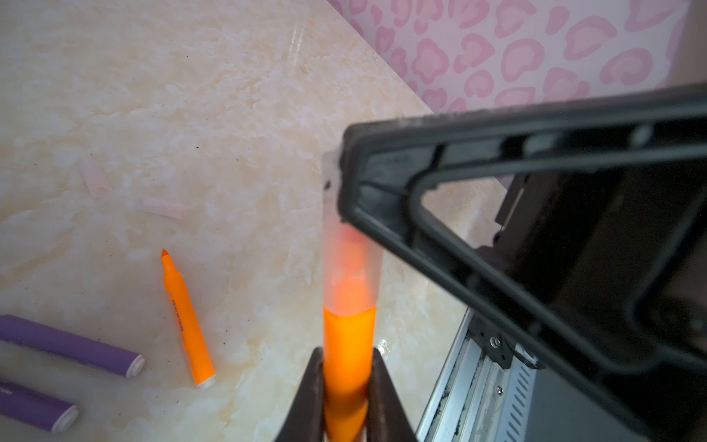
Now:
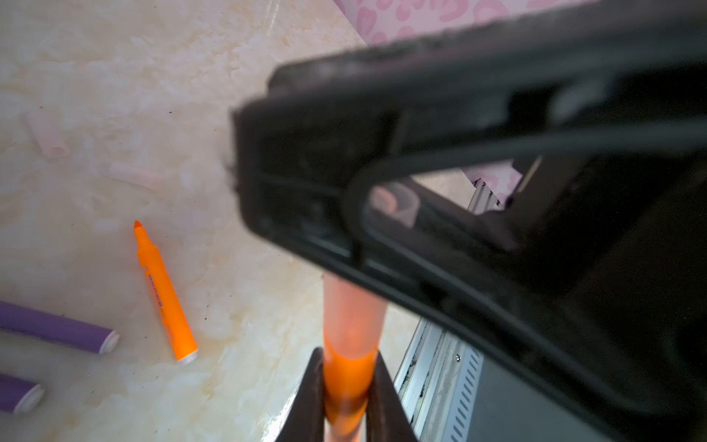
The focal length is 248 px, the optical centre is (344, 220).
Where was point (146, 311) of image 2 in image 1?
[170, 335]
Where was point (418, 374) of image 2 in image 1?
[452, 408]
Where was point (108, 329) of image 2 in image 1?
[135, 354]
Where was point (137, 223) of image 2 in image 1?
[164, 252]
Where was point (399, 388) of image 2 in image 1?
[429, 423]
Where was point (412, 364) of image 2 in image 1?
[444, 395]
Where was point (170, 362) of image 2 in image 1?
[190, 387]
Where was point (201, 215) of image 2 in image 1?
[222, 241]
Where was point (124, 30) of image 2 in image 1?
[161, 80]
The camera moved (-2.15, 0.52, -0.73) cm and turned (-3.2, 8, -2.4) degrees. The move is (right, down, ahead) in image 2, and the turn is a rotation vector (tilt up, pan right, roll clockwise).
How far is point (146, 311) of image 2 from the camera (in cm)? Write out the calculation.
Match in image 1: (170, 335)
Lens distortion: small, but non-square pixels can throw off triangulation
Depth: about 20.9 cm
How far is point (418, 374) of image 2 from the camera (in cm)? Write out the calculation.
Match in image 1: (452, 408)
Lens distortion: small, but non-square pixels can throw off triangulation
Depth: about 32.7 cm
